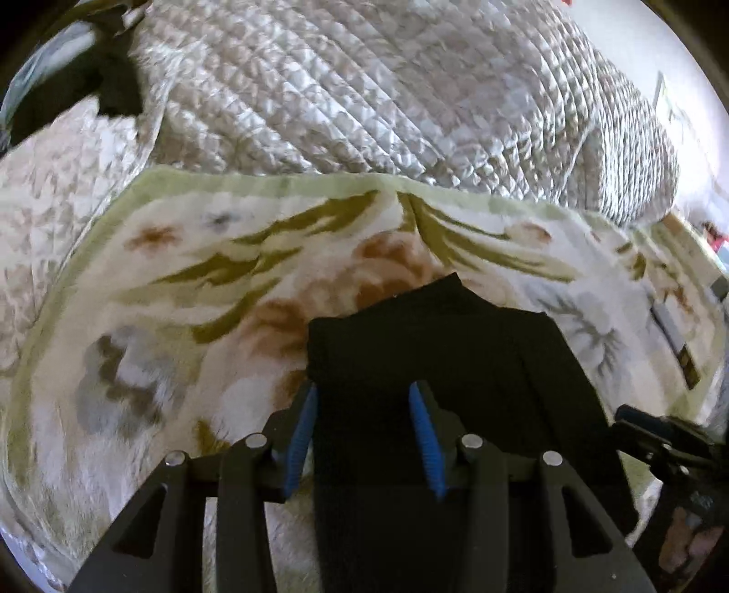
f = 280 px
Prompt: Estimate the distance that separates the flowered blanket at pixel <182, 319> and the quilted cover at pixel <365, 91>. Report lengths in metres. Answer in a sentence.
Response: The distance from the flowered blanket at pixel <182, 319> to the quilted cover at pixel <365, 91> is 0.396 m.

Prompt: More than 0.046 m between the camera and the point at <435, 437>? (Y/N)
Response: Y.

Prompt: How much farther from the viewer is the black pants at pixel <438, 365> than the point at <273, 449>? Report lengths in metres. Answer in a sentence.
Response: The extra depth of the black pants at pixel <438, 365> over the point at <273, 449> is 0.075 m.

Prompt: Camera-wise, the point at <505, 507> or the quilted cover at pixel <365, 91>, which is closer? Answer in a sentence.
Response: Comparing the point at <505, 507> with the quilted cover at pixel <365, 91>, the nearer to the camera is the point at <505, 507>.

